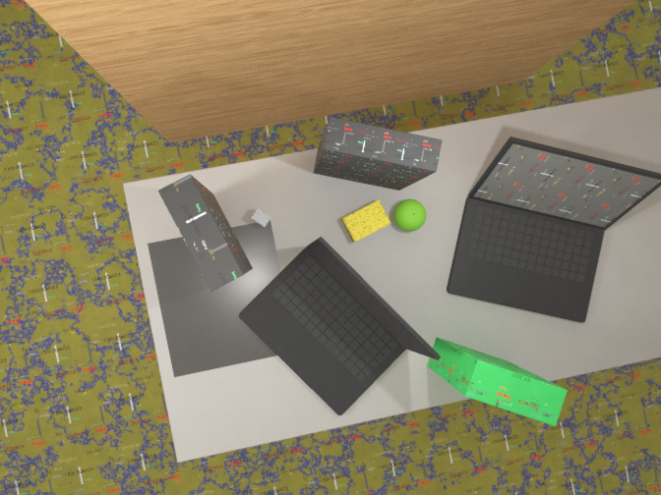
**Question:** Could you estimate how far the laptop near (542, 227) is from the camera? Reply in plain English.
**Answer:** Roughly 1.165 meters from the viewpoint.

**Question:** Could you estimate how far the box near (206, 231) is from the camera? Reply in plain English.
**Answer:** Roughly 0.824 meters from the viewpoint.

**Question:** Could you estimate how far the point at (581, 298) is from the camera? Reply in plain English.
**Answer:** Roughly 1.173 meters from the viewpoint.

